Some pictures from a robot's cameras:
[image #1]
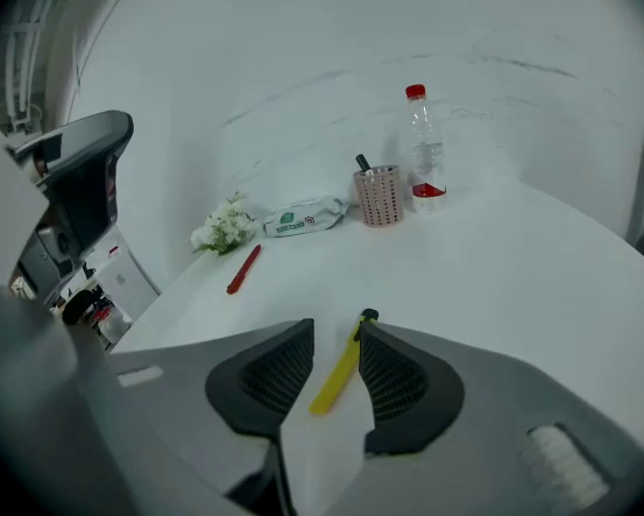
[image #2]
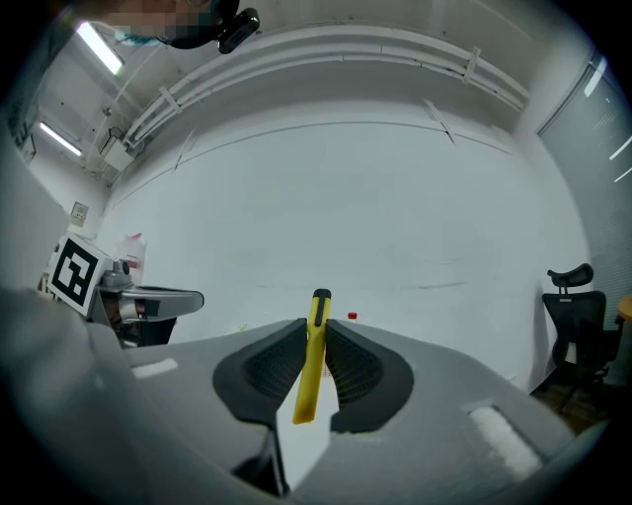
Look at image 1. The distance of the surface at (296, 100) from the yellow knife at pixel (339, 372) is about 46.5 cm.
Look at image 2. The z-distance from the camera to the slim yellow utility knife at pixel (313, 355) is 9.7 cm.
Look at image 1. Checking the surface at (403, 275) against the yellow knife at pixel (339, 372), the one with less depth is the yellow knife at pixel (339, 372).
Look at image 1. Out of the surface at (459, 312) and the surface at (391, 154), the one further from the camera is the surface at (391, 154).
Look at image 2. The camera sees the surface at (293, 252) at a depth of 66.2 cm.
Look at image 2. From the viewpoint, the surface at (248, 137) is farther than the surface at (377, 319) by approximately 38.6 cm.
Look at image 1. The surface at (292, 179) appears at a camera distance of 40.9 cm.
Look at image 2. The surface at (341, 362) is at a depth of 8.2 cm.
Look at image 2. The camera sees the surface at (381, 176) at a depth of 69.1 cm.
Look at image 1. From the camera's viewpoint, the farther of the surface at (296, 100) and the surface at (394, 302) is the surface at (296, 100).
